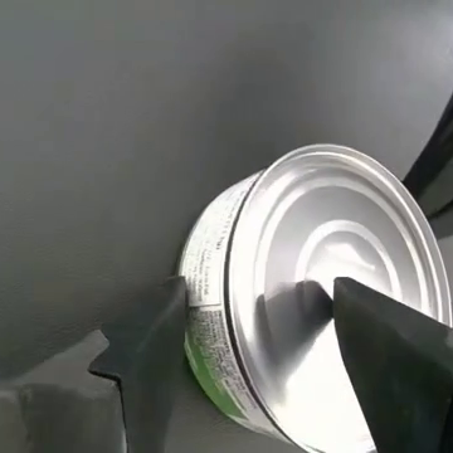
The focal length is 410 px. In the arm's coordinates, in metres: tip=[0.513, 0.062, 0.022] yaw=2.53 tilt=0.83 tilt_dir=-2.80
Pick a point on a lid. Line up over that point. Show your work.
Lid: pixel (341, 252)
Going straight down, the gripper lands at: (256, 301)
Gap right in the image ~ 0.021 m
Gap up in the image ~ 0.014 m
Image right, in the arm's axes = (cos(yaw), sin(yaw)) = (cos(2.53), sin(2.53)) = (-0.819, 0.574)
Image up, in the arm's axes = (-sin(yaw), cos(yaw)) = (-0.574, -0.819)
Move = gap right * image right + gap up * image up = 0.021 * (-0.819, 0.574) + 0.014 * (-0.574, -0.819) = (-0.025, 0.001) m
Target = tip + move = (0.513, 0.062) + (-0.025, 0.001) = (0.488, 0.063) m
Distance to move = sqrt((-0.025)**2 + 0.001**2) = 0.025 m
Lined up before the move (within 0.02 m)? 0.025 >= 0.02, so no
